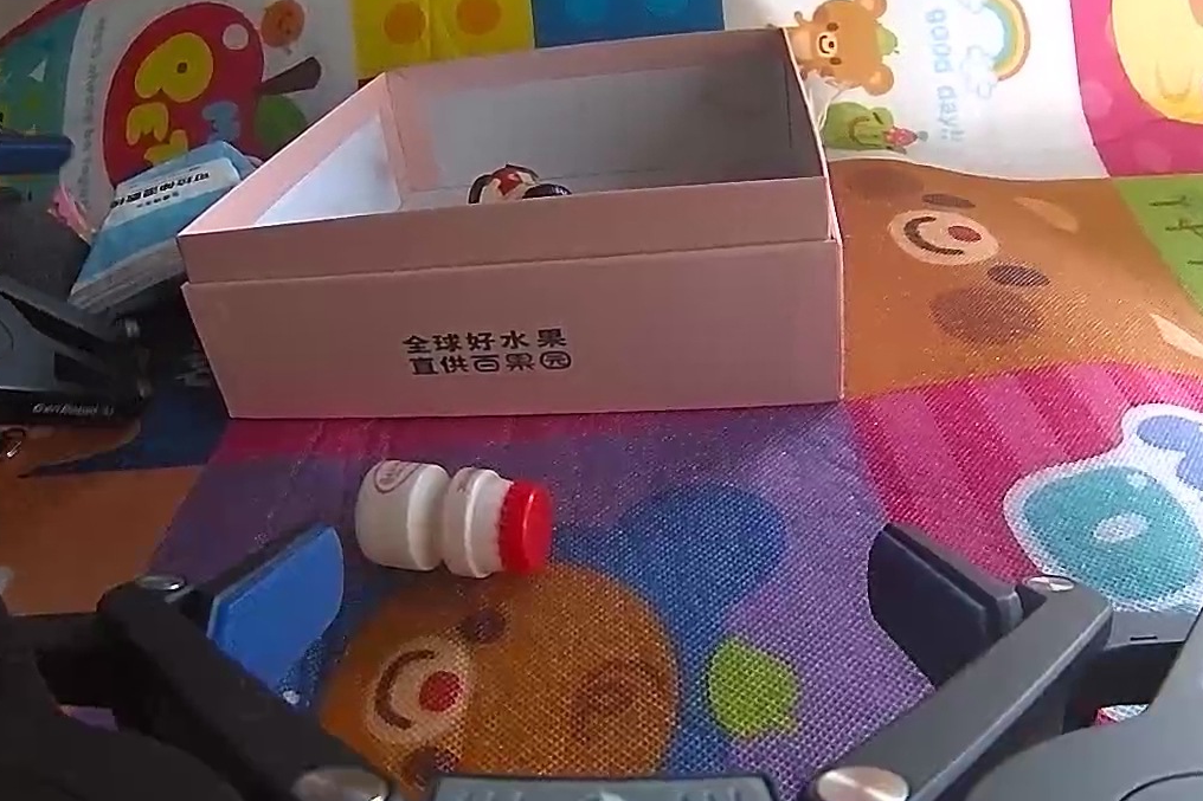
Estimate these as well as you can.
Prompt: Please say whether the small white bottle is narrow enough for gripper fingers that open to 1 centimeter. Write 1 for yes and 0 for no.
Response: 0

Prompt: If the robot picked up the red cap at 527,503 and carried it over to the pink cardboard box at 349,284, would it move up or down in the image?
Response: Up.

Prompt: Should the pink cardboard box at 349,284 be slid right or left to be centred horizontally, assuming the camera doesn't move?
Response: Right.

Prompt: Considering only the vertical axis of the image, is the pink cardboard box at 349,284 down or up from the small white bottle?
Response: Up.

